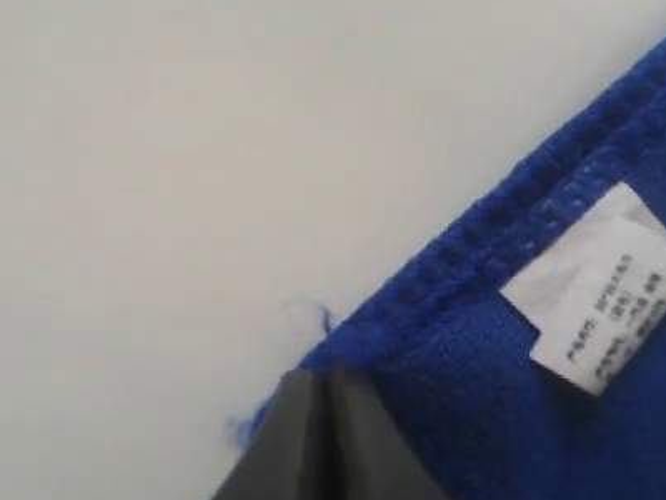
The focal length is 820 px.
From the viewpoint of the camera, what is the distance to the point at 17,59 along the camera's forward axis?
14.6 centimetres

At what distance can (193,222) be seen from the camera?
0.462 ft

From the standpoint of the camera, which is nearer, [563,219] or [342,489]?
[342,489]

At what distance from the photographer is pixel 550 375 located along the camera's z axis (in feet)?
0.444

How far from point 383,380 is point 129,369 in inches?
1.67

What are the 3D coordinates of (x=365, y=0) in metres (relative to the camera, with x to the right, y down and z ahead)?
(0.006, -0.045, 0.146)

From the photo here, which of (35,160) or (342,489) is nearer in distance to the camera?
(342,489)

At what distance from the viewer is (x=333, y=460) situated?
0.306 feet

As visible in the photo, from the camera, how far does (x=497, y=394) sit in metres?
0.133

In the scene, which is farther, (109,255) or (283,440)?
(109,255)

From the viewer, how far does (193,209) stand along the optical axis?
141 millimetres

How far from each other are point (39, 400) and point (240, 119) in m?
0.058

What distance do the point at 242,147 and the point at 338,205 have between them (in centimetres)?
2.0

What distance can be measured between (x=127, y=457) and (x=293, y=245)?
0.044 meters

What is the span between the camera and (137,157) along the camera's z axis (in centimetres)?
14.3

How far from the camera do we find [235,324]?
138 mm

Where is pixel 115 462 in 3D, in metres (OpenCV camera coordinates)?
(-0.035, 0.034, 0.135)

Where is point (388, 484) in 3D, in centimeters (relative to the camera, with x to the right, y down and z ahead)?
(0.6, 2.4, 8.6)

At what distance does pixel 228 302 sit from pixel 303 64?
4.4cm

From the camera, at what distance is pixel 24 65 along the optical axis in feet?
0.478
